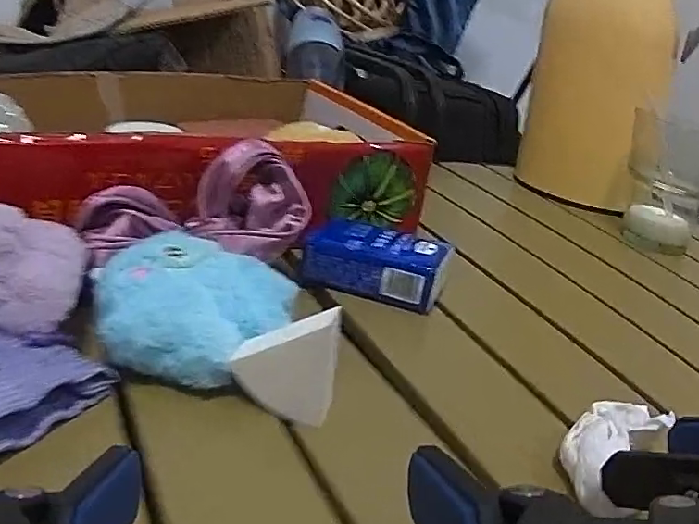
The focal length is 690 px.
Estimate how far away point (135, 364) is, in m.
0.259
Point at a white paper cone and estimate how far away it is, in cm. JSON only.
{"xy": [293, 368], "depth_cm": 25.2}
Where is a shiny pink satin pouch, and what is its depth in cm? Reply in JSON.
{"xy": [223, 205], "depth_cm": 34.2}
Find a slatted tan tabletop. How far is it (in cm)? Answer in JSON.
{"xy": [511, 320], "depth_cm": 35.5}
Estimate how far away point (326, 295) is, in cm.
36.4
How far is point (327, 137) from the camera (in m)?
0.470
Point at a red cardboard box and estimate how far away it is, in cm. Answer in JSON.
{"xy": [1, 176], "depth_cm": 33.0}
